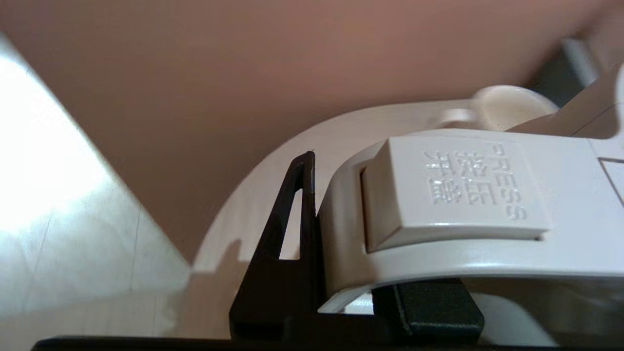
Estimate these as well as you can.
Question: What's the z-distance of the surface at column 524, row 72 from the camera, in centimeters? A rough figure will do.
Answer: 48 centimetres

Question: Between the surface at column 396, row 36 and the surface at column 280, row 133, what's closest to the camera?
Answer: the surface at column 396, row 36

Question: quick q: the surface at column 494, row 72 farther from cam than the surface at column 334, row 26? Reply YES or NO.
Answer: YES

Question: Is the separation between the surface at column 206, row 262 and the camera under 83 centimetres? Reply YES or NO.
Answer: YES

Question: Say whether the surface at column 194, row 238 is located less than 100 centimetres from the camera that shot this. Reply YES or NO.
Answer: YES

